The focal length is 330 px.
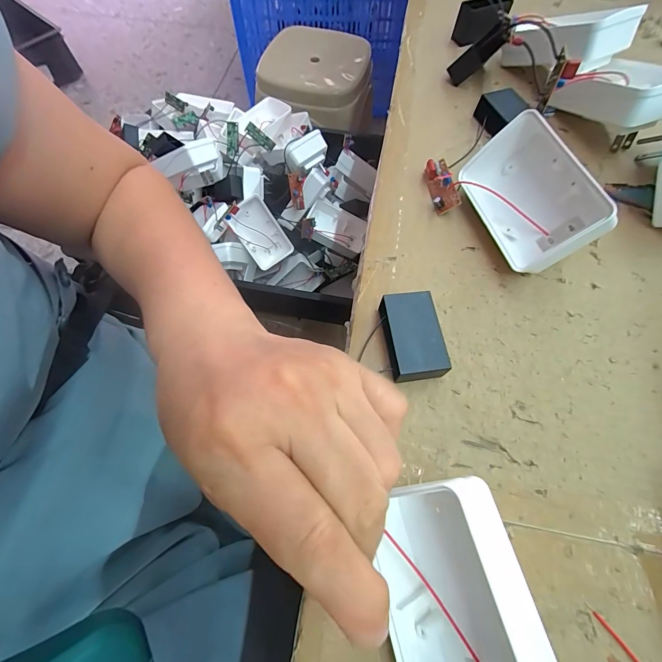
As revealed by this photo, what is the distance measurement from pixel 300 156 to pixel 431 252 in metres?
0.307

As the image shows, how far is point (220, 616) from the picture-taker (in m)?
0.310

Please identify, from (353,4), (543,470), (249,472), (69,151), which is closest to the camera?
(249,472)

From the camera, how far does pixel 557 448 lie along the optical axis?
174 millimetres

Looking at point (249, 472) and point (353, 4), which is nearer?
point (249, 472)

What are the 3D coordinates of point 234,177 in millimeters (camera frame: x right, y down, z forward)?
(-134, -212, 457)

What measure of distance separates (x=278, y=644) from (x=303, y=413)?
34.0 centimetres

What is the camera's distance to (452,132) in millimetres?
272

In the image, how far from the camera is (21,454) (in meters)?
0.225

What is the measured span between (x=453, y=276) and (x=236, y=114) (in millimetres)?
490

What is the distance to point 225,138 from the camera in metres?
0.479

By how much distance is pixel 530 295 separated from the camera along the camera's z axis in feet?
0.697

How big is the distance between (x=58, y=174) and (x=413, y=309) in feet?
0.724

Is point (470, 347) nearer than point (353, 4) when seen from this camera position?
Yes

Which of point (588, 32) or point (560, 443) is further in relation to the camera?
point (588, 32)

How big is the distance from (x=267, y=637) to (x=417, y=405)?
30.0 centimetres

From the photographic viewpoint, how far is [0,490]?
215mm

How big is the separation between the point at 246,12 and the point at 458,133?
56.32 inches

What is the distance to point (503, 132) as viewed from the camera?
0.689 feet

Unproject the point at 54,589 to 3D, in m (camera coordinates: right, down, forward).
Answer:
(-0.201, 0.188, 0.240)

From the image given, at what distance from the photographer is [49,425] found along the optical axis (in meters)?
0.239

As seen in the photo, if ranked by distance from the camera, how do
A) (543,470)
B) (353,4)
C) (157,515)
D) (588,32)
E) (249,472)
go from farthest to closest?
(353,4) > (157,515) > (588,32) > (543,470) > (249,472)

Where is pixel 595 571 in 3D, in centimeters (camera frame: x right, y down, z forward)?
(12.3, 11.1, 15.3)
